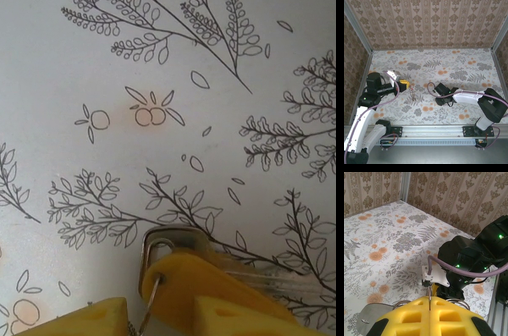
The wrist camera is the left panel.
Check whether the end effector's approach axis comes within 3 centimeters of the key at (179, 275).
yes
